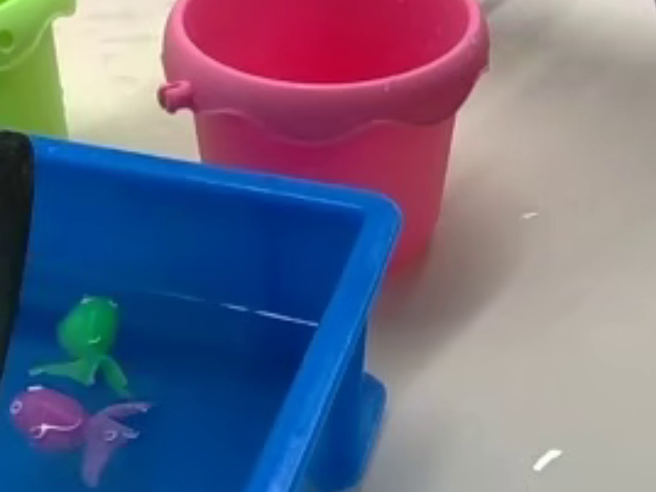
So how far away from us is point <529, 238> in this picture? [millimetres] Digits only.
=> 390
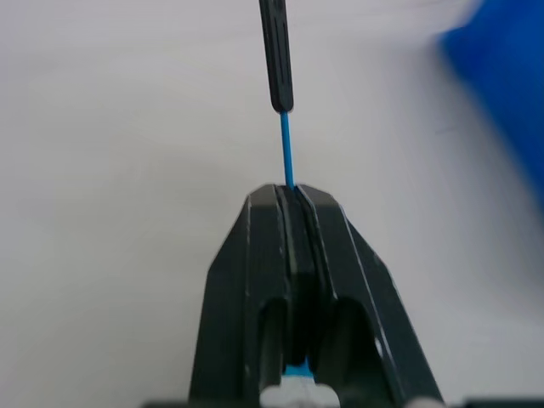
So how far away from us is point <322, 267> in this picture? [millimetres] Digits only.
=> 61
